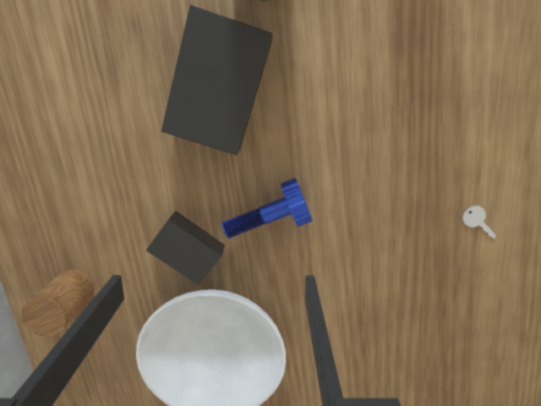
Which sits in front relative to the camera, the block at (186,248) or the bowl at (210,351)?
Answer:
The closer one is the block.
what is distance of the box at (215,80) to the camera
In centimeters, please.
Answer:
31.9 cm, roughly.
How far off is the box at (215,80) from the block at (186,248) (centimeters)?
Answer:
I get 17.1 cm.
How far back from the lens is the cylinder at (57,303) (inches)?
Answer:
14.4 in from the camera.
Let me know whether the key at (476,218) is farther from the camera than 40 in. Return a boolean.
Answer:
False
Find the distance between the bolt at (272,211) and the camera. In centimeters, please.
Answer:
That's 36.6 cm.
